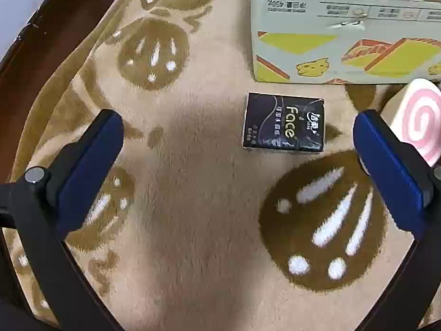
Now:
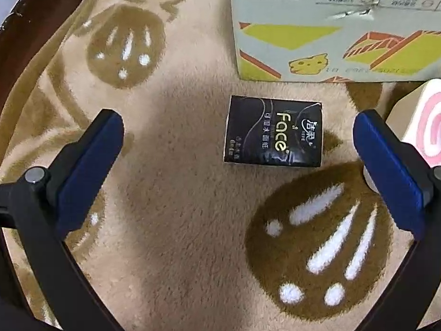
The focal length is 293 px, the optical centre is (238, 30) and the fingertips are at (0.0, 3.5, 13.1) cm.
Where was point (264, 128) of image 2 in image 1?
[276, 119]
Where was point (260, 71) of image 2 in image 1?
[272, 73]
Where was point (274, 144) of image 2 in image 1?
[285, 131]
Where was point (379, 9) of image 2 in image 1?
[368, 20]
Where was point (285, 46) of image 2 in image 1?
[293, 51]
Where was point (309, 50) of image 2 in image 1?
[313, 55]
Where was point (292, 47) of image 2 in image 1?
[299, 52]
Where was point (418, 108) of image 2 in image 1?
[403, 102]
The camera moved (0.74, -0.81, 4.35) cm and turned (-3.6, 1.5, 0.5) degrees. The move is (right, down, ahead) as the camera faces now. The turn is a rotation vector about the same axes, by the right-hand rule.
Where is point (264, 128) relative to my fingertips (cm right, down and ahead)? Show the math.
Match in image 1: (276, 119)
Lens distortion: small
Without the rotation = (276, 119) rotated by (3.6, -1.5, -0.5) degrees = (268, 99)
Shift in y = 99 - 128 = -29 px
Pixels from centre = 99 - 30 = 69 px
Depth = (focal length · move down - pixels from centre · move ahead) / shift = (293 · (-0.81) - 69 · 4.35) / (-29) = (-237.33 - 300.15) / (-29) = -537.48 / (-29) = 18.5 cm
Right of the camera ≈ 1.7 cm
Down from the camera ≈ 6.5 cm
Offset = (right, down, depth) - fingertips = (1.7, 6.5, 18.5) - (0.0, 3.5, 13.1) = (1.7, 3.0, 5.4) cm
Would the fingertips close on that exact spot? no
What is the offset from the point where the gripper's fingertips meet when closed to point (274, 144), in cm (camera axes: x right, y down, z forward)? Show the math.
Match in image 1: (285, 131)
Lens distortion: small
Without the rotation = (285, 131) rotated by (3.6, -1.5, -0.5) degrees = (277, 110)
Shift in y = 110 - 144 = -34 px
Pixels from centre = 110 - 30 = 80 px
Depth = (focal length · move down - pixels from centre · move ahead) / shift = (293 · (-0.81) - 80 · 4.35) / (-34) = (-237.33 - 348) / (-34) = -585.33 / (-34) = 17.2 cm
Right of the camera ≈ 2.2 cm
Down from the camera ≈ 7.1 cm
Offset = (right, down, depth) - fingertips = (2.2, 7.1, 17.2) - (0.0, 3.5, 13.1) = (2.2, 3.6, 4.1) cm
Would the fingertips close on that exact spot? no
